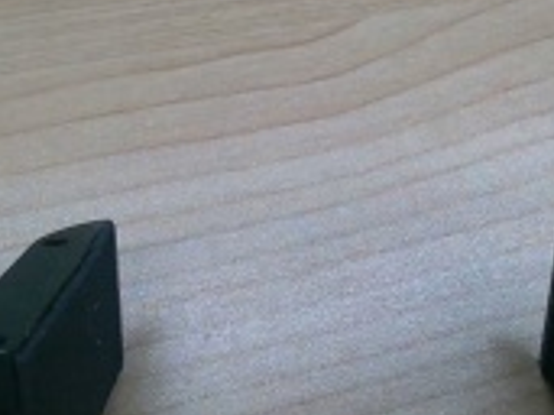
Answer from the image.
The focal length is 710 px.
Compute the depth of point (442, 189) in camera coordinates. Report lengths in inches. 4.9
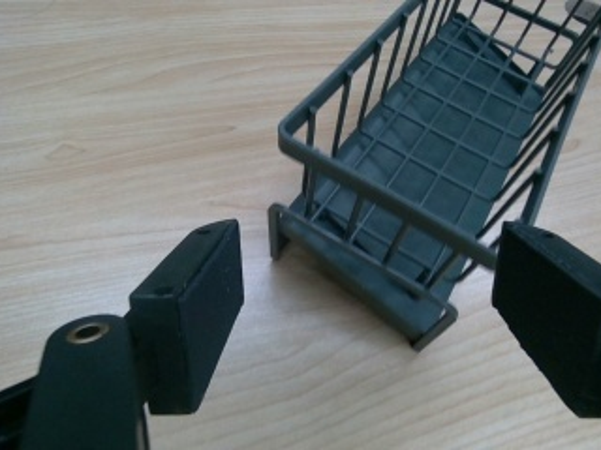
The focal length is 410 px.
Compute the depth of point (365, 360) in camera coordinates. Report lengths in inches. 8.1
